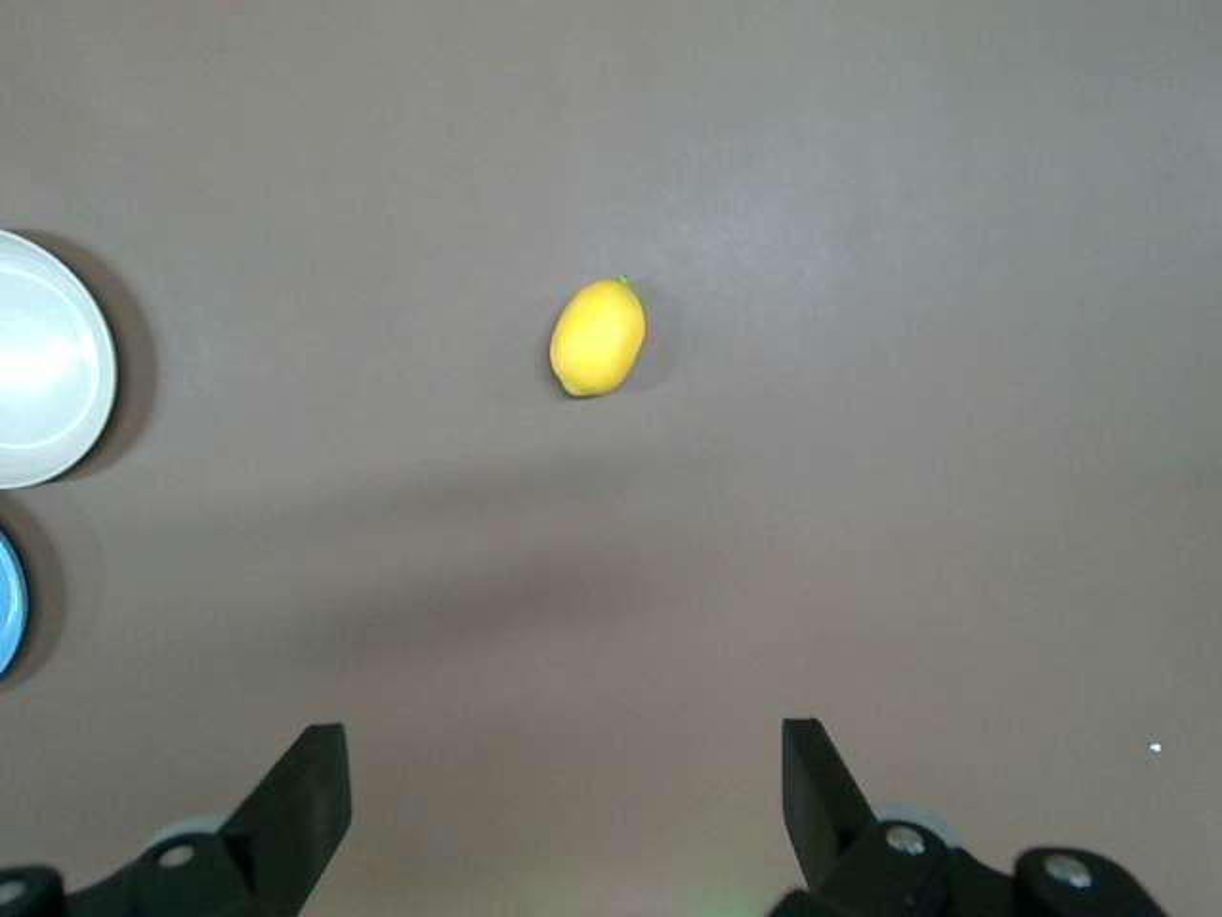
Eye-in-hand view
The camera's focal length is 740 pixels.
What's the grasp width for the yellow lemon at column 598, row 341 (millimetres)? Just about 75 mm.
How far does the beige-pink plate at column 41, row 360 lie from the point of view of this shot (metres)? About 0.565 m from the camera.
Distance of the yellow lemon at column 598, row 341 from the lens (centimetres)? It's about 51.4 cm away.
